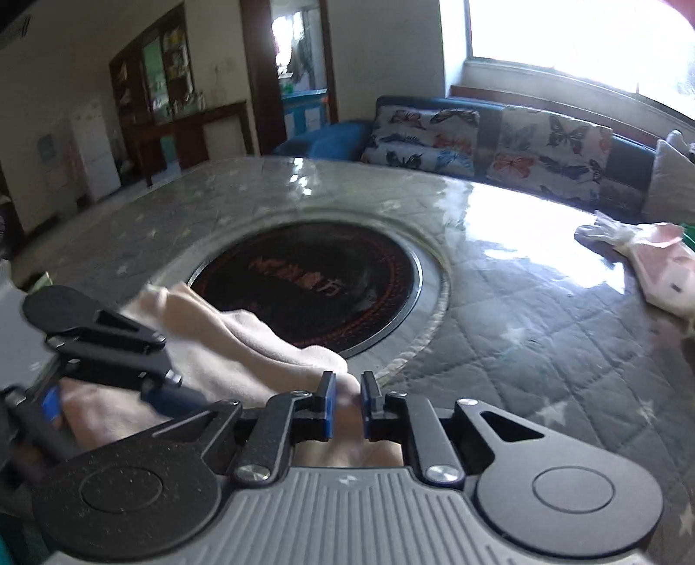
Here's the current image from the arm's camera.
Quick one: depth of point (194, 464), in metres?

From the lens, point (194, 464) is about 0.054 m away.

Work out how far point (100, 141) is from point (557, 124). (Unit: metres)

Taking depth into account, point (100, 141) and point (557, 124) are 5.013 m apart.

Point (461, 95) or point (160, 387): which one is nearer the camera?

Between point (461, 95) and point (160, 387), the one closer to the camera is point (160, 387).

Tell me the distance from the viewpoint to point (464, 327). (Unit: metres)

The camera sees point (464, 327) at a depth of 0.236 m.

